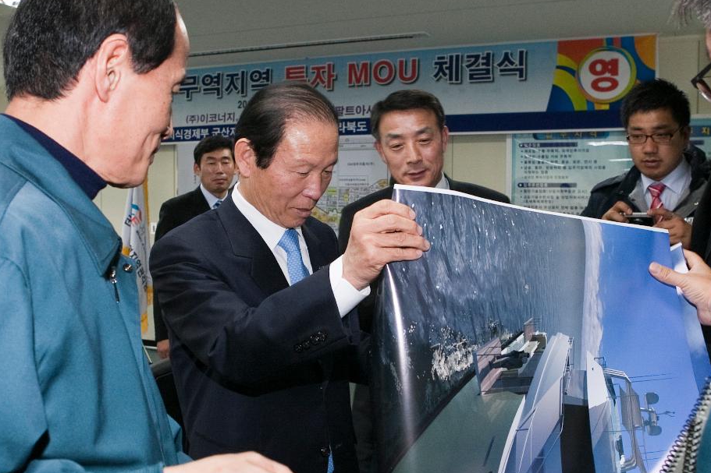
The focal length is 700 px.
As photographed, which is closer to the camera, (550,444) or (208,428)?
(550,444)

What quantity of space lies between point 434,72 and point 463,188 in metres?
3.18

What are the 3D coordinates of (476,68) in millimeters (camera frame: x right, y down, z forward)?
(1016, -1405, 5825)

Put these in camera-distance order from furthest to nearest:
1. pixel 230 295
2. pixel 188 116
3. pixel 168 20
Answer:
pixel 188 116 → pixel 230 295 → pixel 168 20

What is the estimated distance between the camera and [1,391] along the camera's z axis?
0.73 m

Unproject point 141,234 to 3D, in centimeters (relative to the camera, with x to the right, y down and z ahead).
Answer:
(-155, -1, 515)

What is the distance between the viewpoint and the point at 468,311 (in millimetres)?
1160

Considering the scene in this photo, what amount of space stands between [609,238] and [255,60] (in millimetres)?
5964

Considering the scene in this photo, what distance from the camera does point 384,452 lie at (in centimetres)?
114

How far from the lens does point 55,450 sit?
0.79m

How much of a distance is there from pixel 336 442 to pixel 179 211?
322 cm

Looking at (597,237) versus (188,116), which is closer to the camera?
(597,237)

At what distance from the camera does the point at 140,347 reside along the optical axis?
0.97m

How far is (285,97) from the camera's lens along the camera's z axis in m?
1.74

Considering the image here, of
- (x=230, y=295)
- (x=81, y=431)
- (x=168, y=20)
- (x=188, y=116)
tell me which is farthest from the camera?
(x=188, y=116)

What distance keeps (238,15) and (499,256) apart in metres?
4.40

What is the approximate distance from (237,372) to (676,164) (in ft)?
7.69

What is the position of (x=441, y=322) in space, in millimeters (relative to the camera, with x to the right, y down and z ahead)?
(143, 144, 1152)

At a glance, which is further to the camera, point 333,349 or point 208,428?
point 208,428

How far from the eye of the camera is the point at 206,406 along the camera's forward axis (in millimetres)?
1559

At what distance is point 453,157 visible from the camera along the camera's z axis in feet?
20.1

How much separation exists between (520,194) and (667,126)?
2.87 metres

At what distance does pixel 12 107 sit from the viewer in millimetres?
962
